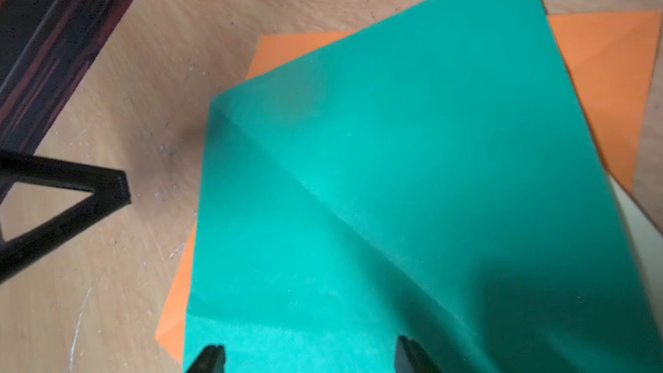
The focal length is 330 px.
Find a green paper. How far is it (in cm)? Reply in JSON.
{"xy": [408, 205], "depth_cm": 13.7}
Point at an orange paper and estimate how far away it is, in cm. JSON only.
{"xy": [608, 45], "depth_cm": 11.7}
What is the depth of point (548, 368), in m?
0.100
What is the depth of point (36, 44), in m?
0.398
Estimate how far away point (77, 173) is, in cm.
15.0
